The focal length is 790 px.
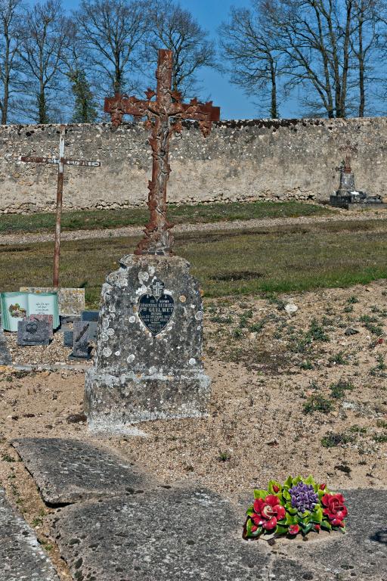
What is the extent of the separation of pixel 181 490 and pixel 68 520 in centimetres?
84

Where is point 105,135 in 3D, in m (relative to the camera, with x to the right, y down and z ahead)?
(-2.83, -4.97, 25.39)

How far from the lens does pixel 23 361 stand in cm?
815

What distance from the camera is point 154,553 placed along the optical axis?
4109mm

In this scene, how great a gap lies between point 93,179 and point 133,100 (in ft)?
62.7

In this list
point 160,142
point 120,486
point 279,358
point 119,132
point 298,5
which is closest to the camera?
point 120,486

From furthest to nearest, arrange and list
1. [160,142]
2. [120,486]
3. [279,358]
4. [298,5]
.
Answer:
[298,5]
[279,358]
[160,142]
[120,486]

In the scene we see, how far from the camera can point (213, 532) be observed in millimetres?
4395

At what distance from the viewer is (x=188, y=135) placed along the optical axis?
25906mm

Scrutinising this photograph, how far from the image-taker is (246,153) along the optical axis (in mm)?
26203

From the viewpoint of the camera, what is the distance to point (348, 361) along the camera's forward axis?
7.90 meters

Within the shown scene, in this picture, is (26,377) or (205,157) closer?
(26,377)

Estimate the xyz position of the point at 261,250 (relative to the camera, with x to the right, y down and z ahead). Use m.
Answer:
(1.32, -0.77, 15.25)

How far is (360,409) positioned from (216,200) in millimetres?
20249

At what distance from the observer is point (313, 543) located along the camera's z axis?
429 centimetres

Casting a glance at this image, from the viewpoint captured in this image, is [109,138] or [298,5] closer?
[109,138]

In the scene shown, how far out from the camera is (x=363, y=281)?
1083cm

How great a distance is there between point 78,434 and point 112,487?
1382 millimetres

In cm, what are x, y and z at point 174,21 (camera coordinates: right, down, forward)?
(-97, -1358, 3991)

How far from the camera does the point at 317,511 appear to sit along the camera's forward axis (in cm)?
432

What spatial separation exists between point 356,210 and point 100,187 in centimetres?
825

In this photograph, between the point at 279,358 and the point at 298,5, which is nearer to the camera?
the point at 279,358

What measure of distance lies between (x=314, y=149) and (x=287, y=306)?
1772 centimetres
